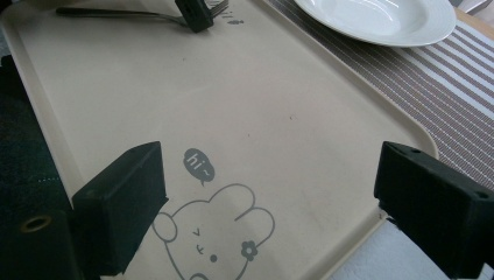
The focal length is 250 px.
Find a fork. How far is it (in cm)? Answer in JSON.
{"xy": [68, 12], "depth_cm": 27.8}
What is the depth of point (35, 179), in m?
0.174
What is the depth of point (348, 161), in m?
0.213
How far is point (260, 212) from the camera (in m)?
0.183
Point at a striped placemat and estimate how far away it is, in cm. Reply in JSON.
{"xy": [435, 78], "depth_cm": 28.9}
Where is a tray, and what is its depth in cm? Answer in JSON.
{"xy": [272, 124], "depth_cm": 22.6}
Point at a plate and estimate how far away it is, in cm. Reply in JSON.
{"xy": [388, 22], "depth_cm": 32.8}
